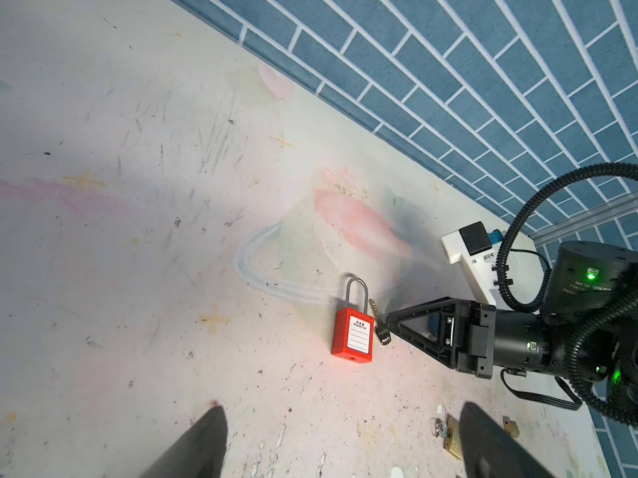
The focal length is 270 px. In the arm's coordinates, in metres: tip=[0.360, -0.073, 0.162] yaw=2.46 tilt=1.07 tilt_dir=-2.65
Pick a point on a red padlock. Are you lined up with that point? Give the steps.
Red padlock: pixel (355, 324)
Going straight down, the gripper lands at: (220, 413)
Error right in the picture: about 0.113 m
Error up in the picture: about 0.075 m
Picture right, in the arm's axes = (cos(yaw), sin(yaw)) = (cos(2.46), sin(2.46)) = (-0.777, 0.630)
Picture up, in the arm's axes = (-sin(yaw), cos(yaw)) = (-0.630, -0.777)
Move = error right * picture right + error up * picture up = 0.113 * (-0.777, 0.630) + 0.075 * (-0.630, -0.777) = (-0.135, 0.013) m
Target = tip + move = (0.360, -0.073) + (-0.135, 0.013) = (0.225, -0.060) m
Length of the move = sqrt((-0.135)^2 + 0.013^2) = 0.136 m
Lined up (within 0.02 m)? 0.136 >= 0.02, so no
